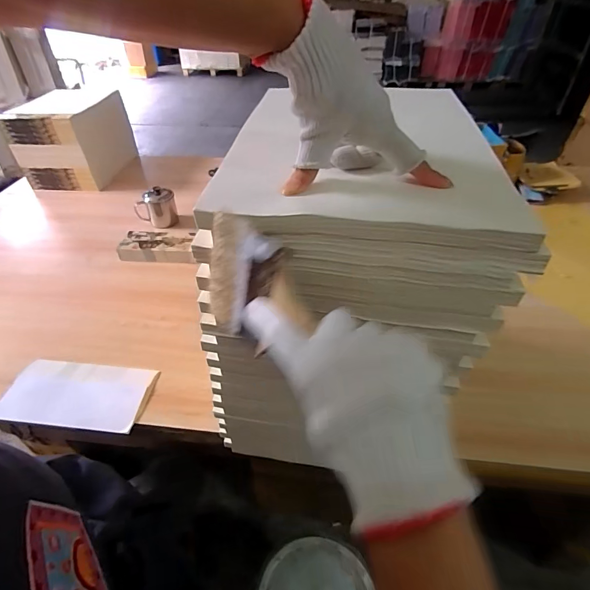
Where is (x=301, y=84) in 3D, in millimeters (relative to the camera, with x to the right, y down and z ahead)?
(4, -150, 267)

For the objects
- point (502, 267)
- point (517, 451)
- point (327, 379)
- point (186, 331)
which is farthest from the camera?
point (186, 331)

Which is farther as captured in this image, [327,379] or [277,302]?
[277,302]

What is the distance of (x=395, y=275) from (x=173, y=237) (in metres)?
0.841

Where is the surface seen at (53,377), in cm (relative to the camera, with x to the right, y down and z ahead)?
(-47.5, 16.3, 68.9)

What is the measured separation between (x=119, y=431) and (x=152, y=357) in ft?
0.537

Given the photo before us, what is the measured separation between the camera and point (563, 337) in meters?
0.789

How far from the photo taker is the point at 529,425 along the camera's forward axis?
24.78 inches

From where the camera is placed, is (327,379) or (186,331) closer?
(327,379)

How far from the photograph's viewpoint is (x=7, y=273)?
0.935m

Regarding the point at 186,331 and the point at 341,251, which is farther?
the point at 186,331

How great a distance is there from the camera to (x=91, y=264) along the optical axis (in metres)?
0.970

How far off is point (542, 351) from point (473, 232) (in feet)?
2.055

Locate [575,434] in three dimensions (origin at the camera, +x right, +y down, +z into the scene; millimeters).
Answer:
(468, 235, 626)

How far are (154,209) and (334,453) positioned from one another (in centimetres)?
109.4

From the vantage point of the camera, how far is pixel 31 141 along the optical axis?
1.204 m

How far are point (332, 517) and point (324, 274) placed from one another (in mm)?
1136

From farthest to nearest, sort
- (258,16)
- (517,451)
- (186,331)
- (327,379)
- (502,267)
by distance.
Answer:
(186,331) → (517,451) → (502,267) → (258,16) → (327,379)

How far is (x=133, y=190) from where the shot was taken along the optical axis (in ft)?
4.280

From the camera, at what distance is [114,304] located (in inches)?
33.60

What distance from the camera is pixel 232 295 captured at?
31.0 cm

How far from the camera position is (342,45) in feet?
0.860

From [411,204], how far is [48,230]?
46.48 inches
